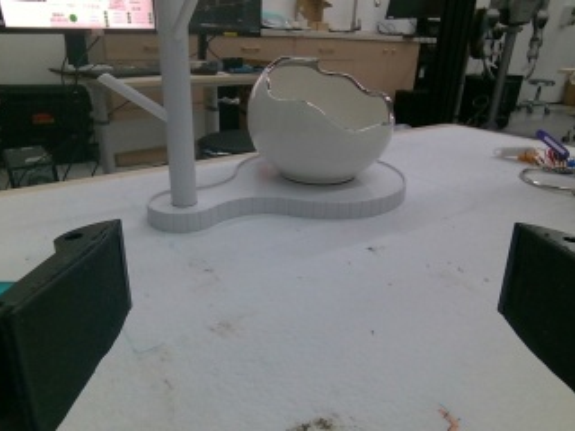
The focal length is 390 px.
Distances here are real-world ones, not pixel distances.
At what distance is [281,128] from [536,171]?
0.345 m

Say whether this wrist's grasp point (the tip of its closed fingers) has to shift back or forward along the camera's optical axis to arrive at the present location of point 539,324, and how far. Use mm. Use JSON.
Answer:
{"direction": "back", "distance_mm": 31}

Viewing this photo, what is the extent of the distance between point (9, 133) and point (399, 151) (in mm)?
2526

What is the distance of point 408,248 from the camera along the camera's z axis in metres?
0.286

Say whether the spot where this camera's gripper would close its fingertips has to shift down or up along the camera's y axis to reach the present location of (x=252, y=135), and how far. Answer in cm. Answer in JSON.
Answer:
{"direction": "up", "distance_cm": 8.1}

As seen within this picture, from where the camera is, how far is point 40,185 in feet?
1.239

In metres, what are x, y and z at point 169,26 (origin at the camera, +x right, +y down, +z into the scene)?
(-0.077, -0.124, 0.252)

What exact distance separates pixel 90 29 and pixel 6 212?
1373 millimetres

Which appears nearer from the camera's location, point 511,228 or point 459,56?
point 511,228

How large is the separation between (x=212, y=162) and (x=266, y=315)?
296 mm

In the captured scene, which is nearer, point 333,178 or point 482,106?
point 333,178

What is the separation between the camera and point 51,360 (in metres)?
0.059

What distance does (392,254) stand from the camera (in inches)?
10.92

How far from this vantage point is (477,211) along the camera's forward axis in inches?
14.09

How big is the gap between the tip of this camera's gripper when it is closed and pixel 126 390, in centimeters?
11.0

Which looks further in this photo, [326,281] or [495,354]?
[326,281]

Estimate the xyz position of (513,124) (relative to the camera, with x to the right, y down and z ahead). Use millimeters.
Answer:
(2362, -953, 4145)

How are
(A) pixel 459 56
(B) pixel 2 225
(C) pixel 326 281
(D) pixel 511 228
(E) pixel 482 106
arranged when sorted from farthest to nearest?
1. (E) pixel 482 106
2. (A) pixel 459 56
3. (D) pixel 511 228
4. (B) pixel 2 225
5. (C) pixel 326 281

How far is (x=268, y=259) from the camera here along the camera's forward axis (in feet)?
0.870

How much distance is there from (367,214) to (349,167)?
4.5cm

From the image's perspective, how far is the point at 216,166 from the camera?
0.438m

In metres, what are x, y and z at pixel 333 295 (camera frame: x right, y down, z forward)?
(0.027, 0.047, 0.230)

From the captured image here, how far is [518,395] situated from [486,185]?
299 millimetres

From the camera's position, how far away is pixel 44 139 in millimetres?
2300

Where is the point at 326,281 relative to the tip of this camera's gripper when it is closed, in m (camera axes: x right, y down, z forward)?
(0.018, 0.033, 0.130)

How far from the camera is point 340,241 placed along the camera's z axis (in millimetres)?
293

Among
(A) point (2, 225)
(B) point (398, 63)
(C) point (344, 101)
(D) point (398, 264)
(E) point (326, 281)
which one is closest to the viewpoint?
(E) point (326, 281)
